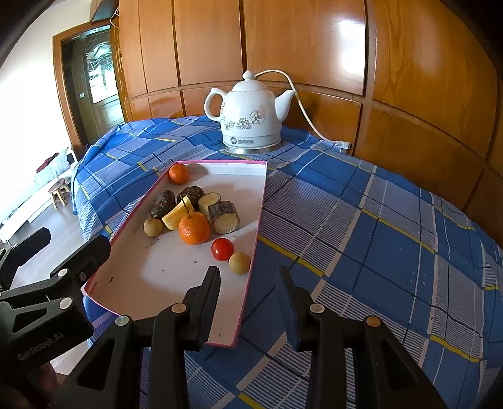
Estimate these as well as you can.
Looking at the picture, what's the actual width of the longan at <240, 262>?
Roughly 0.9 inches.
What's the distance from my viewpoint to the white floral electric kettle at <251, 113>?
Around 14.5 inches.
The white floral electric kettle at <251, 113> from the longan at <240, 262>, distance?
Best guess: 12.6 inches.
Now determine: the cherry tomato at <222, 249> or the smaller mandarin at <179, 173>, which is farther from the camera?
The smaller mandarin is farther.
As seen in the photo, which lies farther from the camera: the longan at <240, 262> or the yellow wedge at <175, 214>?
The yellow wedge.
